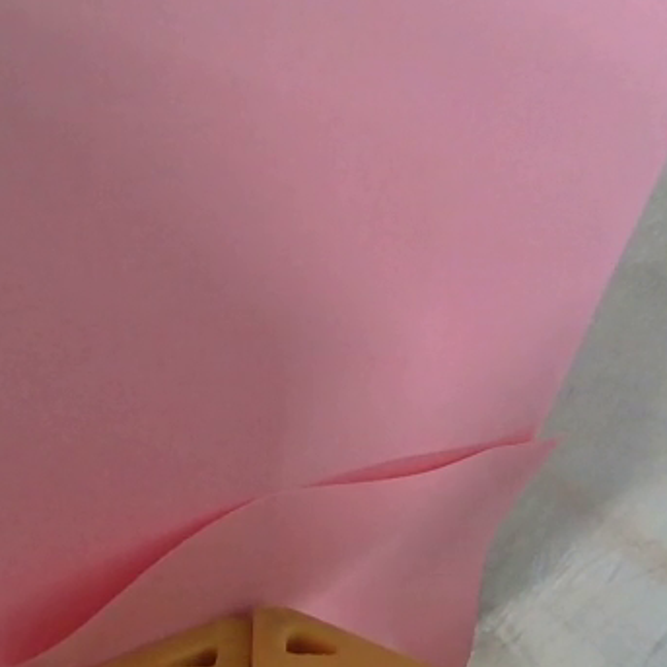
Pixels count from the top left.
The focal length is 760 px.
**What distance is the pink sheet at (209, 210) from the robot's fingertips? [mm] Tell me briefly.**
The pink sheet at (209, 210) lies roughly 57mm from the fingertips.

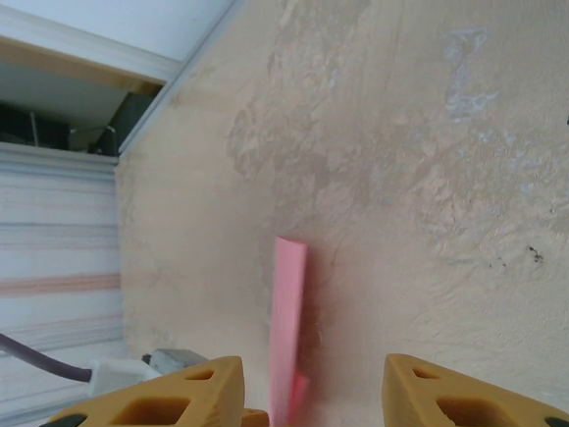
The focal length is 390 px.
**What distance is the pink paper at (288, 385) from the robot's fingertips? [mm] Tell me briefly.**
The pink paper at (288, 385) lies roughly 267mm from the fingertips.

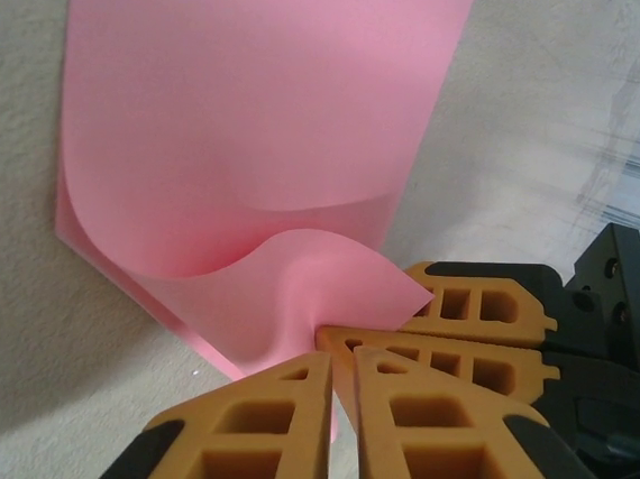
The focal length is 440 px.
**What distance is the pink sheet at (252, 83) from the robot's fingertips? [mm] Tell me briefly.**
The pink sheet at (252, 83) lies roughly 61mm from the fingertips.

